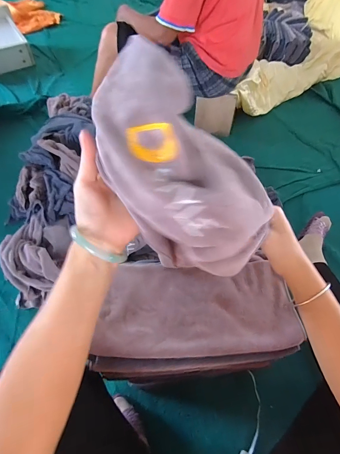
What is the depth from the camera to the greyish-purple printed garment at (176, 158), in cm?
27.5
